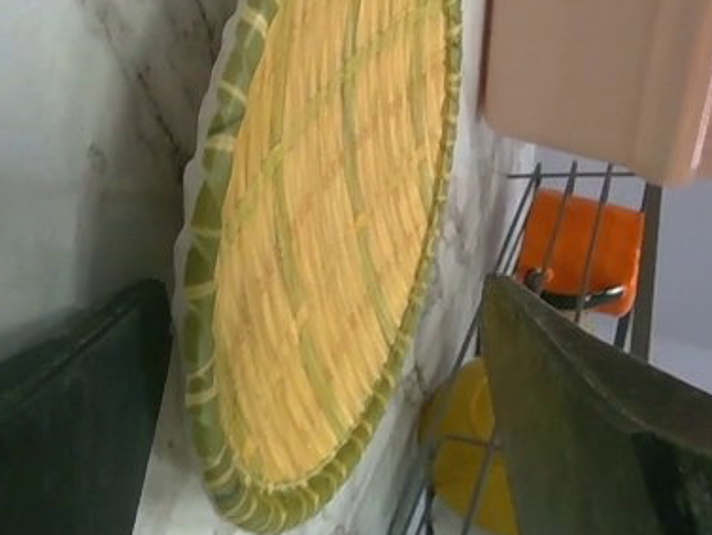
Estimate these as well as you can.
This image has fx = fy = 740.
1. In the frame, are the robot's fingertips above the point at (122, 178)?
no
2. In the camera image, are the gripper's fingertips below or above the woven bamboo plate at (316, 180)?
below
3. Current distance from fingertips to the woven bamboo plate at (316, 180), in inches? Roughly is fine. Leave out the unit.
2
